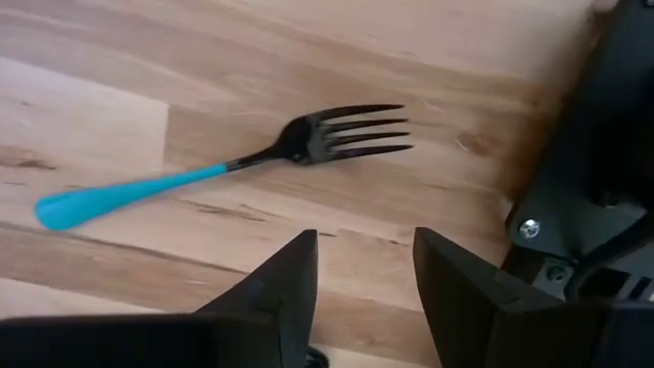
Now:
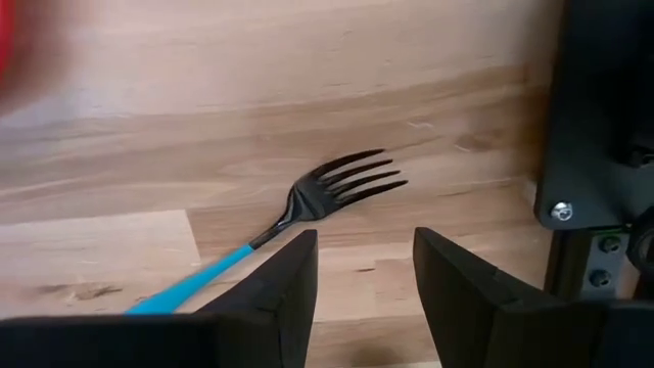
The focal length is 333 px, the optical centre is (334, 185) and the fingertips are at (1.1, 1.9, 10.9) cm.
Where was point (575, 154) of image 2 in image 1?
[558, 180]
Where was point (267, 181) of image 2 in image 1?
[267, 106]
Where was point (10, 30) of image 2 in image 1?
out of view
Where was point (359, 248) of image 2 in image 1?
[332, 210]
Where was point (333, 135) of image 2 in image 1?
[350, 84]
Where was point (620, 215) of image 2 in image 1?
[572, 249]
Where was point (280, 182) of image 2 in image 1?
[280, 112]
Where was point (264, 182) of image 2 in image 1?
[263, 106]
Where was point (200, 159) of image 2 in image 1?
[208, 56]
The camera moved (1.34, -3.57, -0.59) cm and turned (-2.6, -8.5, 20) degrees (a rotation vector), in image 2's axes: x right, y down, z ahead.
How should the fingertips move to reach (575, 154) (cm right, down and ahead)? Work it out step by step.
Match in image 1: (558, 180)
Lens distortion: small
Without the rotation = (558, 180) rotated by (2.6, 8.5, -20) degrees = (619, 68)
Shift in y = 68 - 154 = -86 px
Pixels from centre = 68 - 185 = -117 px
Depth = (focal length * move down - pixels from centre * move ahead) / shift = (333 * (-3.57) - (-117) * (-0.59)) / (-86) = (-1188.81 - 69.03) / (-86) = -1257.84 / (-86) = 14.6 cm
Right of the camera ~ 10.7 cm
Down from the camera ~ -1.4 cm
From the fingertips = (right, down, depth) - fingertips = (10.7, -1.4, 14.6) - (1.1, 1.9, 10.9) = (9.6, -3.3, 3.7) cm
Would closing now pinch that exact spot? no
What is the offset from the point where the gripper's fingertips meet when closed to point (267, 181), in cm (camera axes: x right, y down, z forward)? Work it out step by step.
Match in image 1: (267, 106)
Lens distortion: small
Without the rotation = (267, 106) rotated by (2.6, 8.5, -20) degrees = (291, 111)
Shift in y = 111 - 181 = -70 px
Pixels from centre = 111 - 185 = -74 px
Depth = (focal length * move down - pixels from centre * move ahead) / shift = (333 * (-3.57) - (-74) * (-0.59)) / (-70) = (-1188.81 - 43.66) / (-70) = -1232.47 / (-70) = 17.6 cm
Right of the camera = (x - centre x) * depth / focal length = (267 - 334) * 17.6 / 333 = -3.5 cm
Down from the camera = (y - centre y) * depth / focal length = (181 - 185) * 17.6 / 333 = -0.2 cm
From the fingertips = (right, down, depth) - fingertips = (-3.5, -0.2, 17.6) - (1.1, 1.9, 10.9) = (-4.6, -2.1, 6.7) cm
Would closing now pinch that exact spot? no
